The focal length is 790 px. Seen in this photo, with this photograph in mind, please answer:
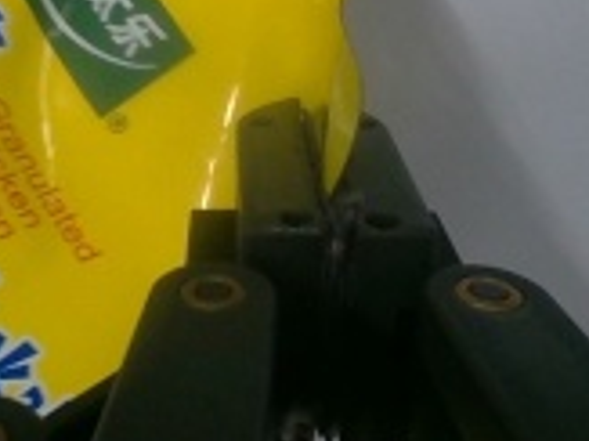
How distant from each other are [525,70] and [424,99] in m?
0.017

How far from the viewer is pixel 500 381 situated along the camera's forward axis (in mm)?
64

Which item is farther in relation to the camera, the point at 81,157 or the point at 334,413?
the point at 81,157

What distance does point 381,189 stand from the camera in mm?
85

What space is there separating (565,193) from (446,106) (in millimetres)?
23

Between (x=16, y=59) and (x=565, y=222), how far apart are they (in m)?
0.091

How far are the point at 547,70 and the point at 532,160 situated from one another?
0.61 inches

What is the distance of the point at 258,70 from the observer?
0.102 metres

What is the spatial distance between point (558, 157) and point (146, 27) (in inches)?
2.75

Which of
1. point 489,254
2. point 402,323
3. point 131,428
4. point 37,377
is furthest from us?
point 489,254

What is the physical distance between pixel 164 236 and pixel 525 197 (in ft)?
0.204

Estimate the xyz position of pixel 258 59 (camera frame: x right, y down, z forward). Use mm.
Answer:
(-5, -21, 102)

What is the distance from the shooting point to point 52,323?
0.370 feet

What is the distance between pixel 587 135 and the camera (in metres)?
0.131

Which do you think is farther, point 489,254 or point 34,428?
point 489,254

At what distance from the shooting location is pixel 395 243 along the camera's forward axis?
0.257 feet

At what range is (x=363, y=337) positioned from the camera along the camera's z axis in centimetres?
8.1

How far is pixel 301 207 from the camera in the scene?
81 millimetres

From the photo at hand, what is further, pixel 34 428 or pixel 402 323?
pixel 402 323

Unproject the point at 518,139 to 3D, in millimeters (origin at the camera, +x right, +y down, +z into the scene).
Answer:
(36, -14, 132)

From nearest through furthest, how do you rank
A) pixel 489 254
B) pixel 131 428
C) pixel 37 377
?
pixel 131 428 → pixel 37 377 → pixel 489 254

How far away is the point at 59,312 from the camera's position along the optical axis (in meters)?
0.114

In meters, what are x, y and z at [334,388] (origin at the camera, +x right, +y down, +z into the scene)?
(0.004, 0.017, 0.082)
